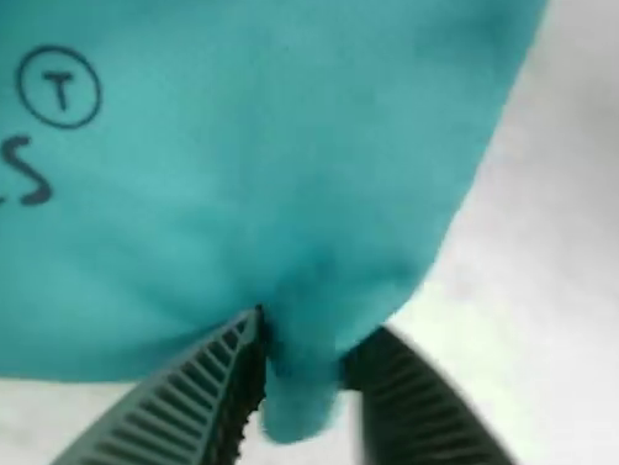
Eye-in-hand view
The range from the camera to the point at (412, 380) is 10.5 centimeters.
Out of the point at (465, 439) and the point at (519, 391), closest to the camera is the point at (465, 439).
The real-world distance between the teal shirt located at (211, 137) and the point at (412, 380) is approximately 6.0 centimeters.
